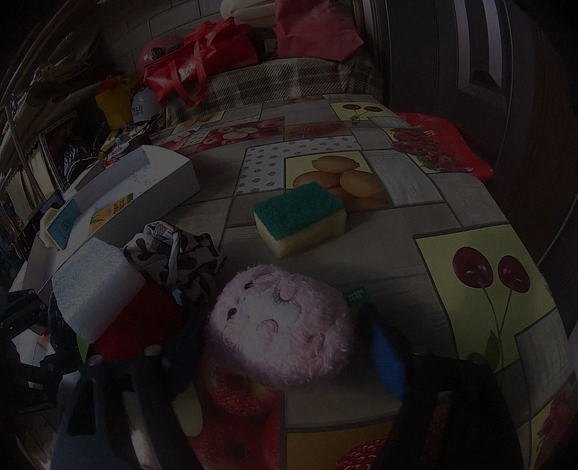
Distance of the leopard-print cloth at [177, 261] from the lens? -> It's roughly 11.8 centimeters from the lens.
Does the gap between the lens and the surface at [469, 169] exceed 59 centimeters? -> no
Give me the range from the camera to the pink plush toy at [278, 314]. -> I'd estimate 8.6 centimeters.
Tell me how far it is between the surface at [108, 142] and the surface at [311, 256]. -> Roughly 109.5 centimeters.
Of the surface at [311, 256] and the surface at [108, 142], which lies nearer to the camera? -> Going with the surface at [311, 256].
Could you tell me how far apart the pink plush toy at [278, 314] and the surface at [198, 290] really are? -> Estimated: 7.3 centimeters.
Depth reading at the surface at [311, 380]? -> Maybe 7.5 centimeters.
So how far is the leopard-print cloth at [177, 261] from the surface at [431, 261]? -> Around 16.9 centimeters.
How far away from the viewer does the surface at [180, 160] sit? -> Depth: 23.5 centimeters.
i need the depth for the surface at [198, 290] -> That's 13.5 centimeters.
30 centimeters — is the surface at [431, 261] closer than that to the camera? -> yes
